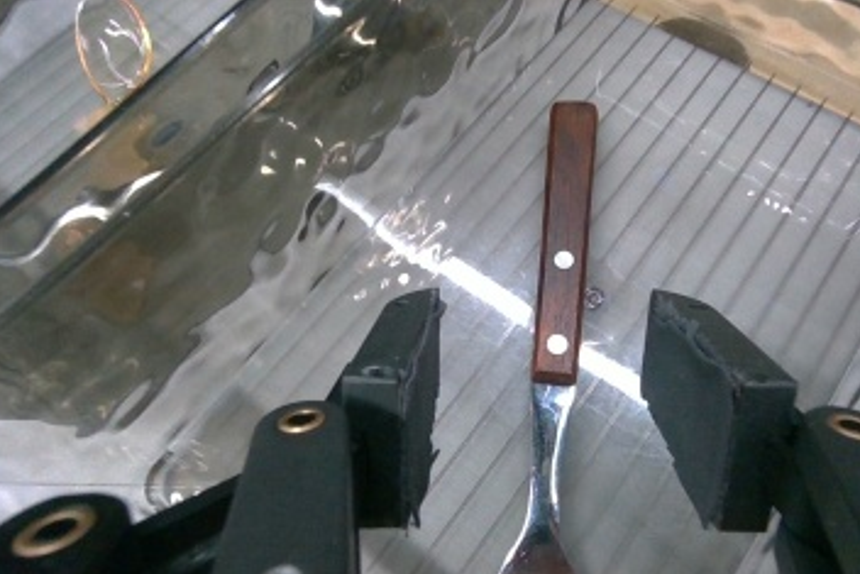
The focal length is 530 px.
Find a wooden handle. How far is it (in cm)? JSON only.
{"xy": [575, 116], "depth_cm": 18.1}
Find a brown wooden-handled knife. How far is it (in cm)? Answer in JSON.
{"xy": [568, 243], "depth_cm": 16.6}
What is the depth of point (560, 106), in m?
0.183
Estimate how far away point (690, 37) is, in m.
0.207
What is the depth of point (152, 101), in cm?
11.4
